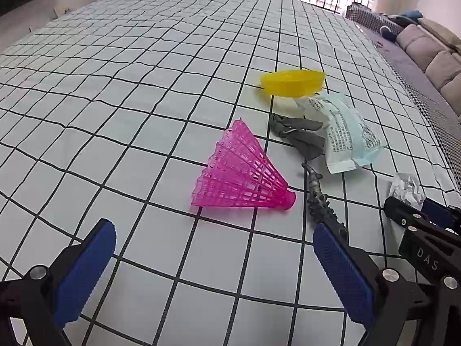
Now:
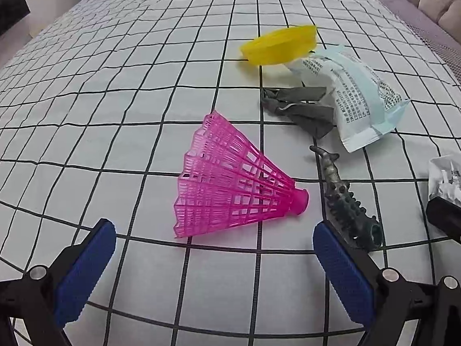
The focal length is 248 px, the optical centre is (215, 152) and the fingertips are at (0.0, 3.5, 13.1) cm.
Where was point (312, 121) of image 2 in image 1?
[307, 146]
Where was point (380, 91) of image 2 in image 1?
[364, 134]
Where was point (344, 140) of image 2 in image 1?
[329, 164]
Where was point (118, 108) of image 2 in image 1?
[150, 100]
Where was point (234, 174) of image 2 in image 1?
[248, 165]
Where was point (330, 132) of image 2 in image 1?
[319, 157]
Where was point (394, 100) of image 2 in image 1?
[374, 143]
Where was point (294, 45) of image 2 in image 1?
[303, 85]
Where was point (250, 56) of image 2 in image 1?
[266, 85]
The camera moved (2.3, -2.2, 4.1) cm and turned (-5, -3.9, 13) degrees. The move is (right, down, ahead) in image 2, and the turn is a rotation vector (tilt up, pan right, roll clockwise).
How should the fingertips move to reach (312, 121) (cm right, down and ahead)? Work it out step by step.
In image 1: (307, 146)
Lens distortion: small
Without the rotation = (307, 146) rotated by (5, 3.9, -13) degrees = (321, 101)
Shift in y = 101 − 121 = -20 px
Pixels from centre = 101 − 152 = -51 px
Depth = (focal length × move down − pixels from centre × move ahead) ÷ shift = (248 × (-2.2) − (-51) × 4.1) ÷ (-20) = (-545.6 − (-209.1)) ÷ (-20) = -336.5 ÷ (-20) = 16.8 cm
Right of the camera ≈ 7.0 cm
Down from the camera ≈ -2.2 cm
From the fingertips = (right, down, depth) − fingertips = (7.0, -2.2, 16.8) − (0.0, 3.5, 13.1) = (7.0, -5.7, 3.7) cm
Between the fingers? no
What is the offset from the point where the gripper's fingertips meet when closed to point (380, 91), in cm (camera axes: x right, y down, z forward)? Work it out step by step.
In image 1: (364, 134)
Lens distortion: too large to triangulate
Depth ≈ 14.8 cm
Right of the camera ≈ 12.0 cm
Down from the camera ≈ -4.4 cm
From the fingertips = (right, down, depth) − fingertips = (12.0, -4.4, 14.8) − (0.0, 3.5, 13.1) = (12.0, -7.9, 1.7) cm
Between the fingers? no
